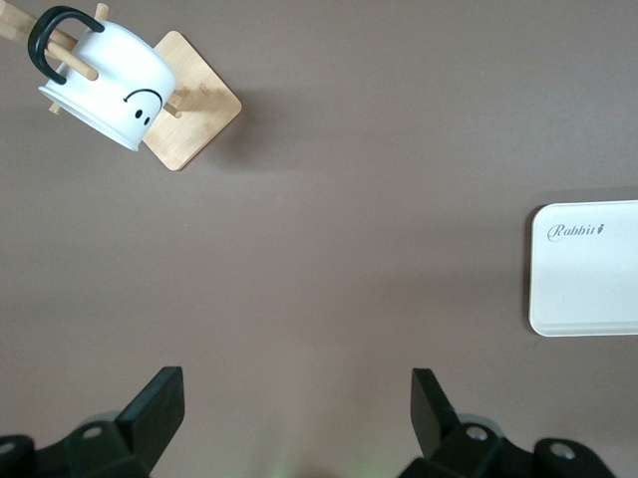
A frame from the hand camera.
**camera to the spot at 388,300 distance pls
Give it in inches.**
Approximately 25.7 in

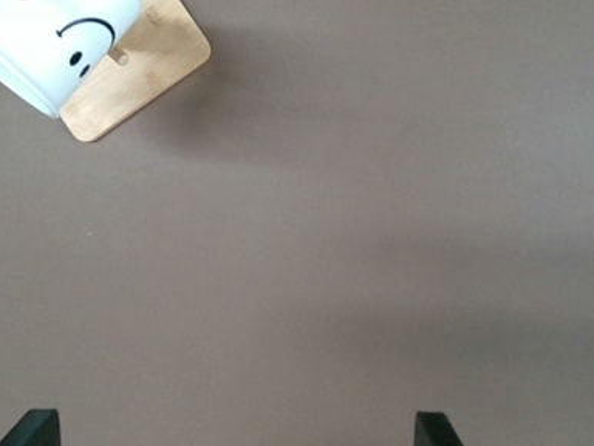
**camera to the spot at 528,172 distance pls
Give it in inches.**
Approximately 23.5 in

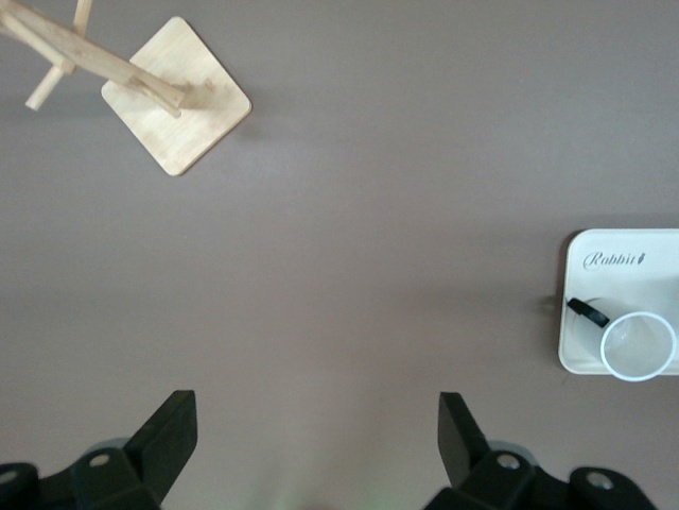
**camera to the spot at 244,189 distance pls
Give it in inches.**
Approximately 24.0 in

